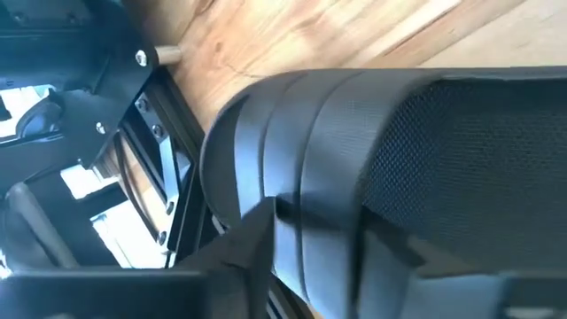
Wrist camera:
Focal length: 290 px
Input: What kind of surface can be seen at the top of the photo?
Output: It is a light brown surface with a wood grain.
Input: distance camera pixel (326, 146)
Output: 87 mm
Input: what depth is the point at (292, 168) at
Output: 97 mm
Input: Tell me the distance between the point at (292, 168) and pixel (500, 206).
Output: 78 mm
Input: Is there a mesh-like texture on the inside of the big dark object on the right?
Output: Yes, its inside has a fine mesh-like texture.
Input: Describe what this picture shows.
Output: A large, dark, rounded object with ridges on its outside and a mesh-like inside lies on a wood-grained surface, with a black frame held by bolts on the left and blurry dark gripper parts along the bottom.
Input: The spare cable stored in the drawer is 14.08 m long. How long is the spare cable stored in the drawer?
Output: 14.08 m
